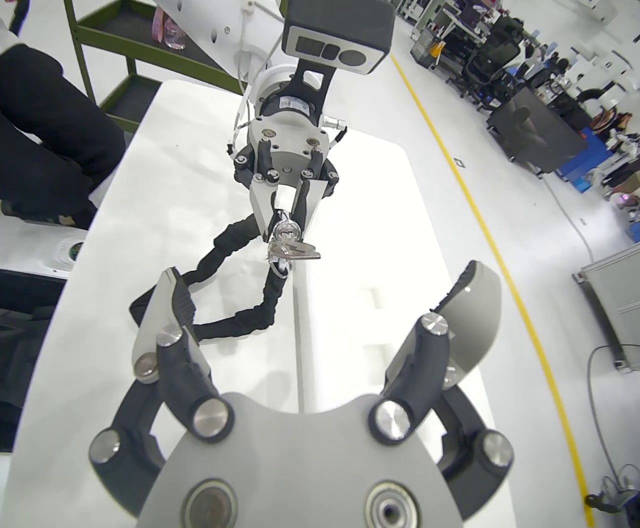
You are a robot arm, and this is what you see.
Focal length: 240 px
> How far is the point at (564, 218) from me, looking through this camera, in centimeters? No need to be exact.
around 258 cm
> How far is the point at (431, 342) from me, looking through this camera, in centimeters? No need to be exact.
around 7 cm
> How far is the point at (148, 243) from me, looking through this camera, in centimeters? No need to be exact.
around 32 cm
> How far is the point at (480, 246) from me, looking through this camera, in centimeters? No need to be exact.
around 169 cm
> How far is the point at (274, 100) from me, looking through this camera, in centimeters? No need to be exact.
around 24 cm
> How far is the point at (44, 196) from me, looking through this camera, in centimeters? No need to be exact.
around 46 cm
